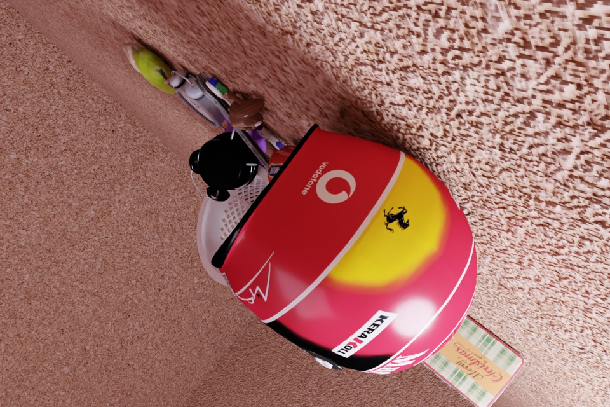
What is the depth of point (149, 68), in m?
0.976
